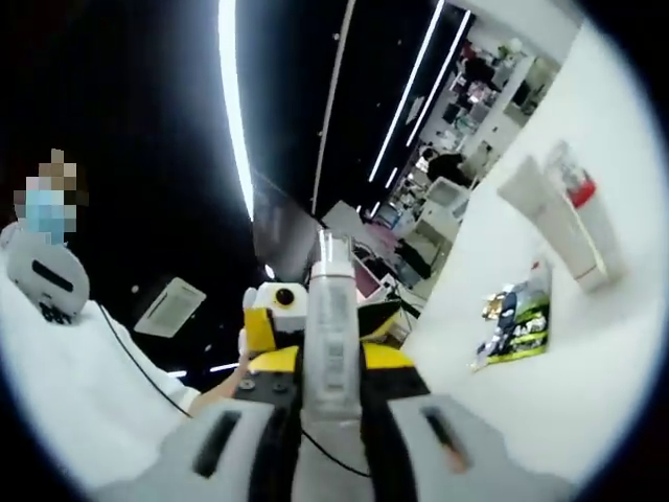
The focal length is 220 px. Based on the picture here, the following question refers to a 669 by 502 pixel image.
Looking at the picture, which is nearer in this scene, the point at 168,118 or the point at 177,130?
the point at 168,118

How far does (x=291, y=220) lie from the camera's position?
760 millimetres

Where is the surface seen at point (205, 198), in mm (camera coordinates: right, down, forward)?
(-1459, -596, 2167)

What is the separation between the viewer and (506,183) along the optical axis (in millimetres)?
155

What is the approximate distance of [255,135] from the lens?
7.341ft

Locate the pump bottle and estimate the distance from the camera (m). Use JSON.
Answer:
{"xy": [331, 324], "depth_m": 0.105}

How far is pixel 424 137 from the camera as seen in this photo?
182.90 inches

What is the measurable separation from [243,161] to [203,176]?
0.501 meters

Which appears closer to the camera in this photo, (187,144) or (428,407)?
(428,407)

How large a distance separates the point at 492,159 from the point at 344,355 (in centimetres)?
416.2

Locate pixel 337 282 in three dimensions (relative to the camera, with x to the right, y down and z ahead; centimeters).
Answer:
(0.3, 1.8, 12.1)

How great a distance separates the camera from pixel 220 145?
1.879 meters

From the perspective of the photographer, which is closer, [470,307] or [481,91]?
[470,307]

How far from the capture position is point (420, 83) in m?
4.017

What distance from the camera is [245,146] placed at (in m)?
1.822

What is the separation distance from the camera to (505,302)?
0.961 ft

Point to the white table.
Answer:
(585, 356)

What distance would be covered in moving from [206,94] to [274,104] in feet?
3.015

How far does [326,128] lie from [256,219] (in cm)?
260.4
